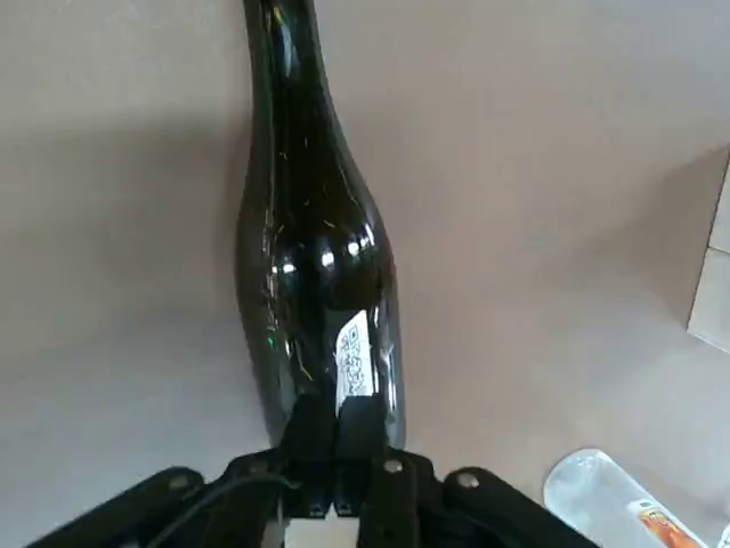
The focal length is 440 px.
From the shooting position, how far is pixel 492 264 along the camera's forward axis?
33.3 cm

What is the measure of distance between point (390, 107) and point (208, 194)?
0.115 m

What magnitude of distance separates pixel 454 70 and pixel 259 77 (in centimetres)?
12.4

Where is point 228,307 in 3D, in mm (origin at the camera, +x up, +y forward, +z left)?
(-18, 270, 86)

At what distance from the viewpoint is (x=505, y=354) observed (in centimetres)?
37.7

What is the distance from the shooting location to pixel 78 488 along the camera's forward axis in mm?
282

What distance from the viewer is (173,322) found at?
0.858ft

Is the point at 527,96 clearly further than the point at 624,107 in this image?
No

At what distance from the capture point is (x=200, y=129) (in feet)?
0.742

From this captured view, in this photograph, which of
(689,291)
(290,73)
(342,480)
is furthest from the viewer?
(689,291)

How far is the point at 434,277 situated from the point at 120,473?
0.817ft

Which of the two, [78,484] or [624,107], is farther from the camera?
[624,107]

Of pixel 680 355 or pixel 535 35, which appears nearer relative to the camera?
pixel 535 35

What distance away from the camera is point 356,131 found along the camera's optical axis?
0.256 metres

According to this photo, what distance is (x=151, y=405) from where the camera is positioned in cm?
27.7

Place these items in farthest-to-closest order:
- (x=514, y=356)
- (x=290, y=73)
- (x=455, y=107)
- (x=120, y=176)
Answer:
(x=514, y=356), (x=455, y=107), (x=120, y=176), (x=290, y=73)

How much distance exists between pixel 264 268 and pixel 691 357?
508 millimetres

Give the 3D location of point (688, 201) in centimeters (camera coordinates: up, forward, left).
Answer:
(6.8, 38.5, -28.2)

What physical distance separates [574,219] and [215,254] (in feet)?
0.878

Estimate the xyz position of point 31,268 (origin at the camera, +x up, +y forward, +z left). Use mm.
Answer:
(5, 224, 172)

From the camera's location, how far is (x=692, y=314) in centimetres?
45.4

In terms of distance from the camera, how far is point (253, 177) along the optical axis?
210 millimetres

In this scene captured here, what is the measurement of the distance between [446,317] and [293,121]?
0.194 m
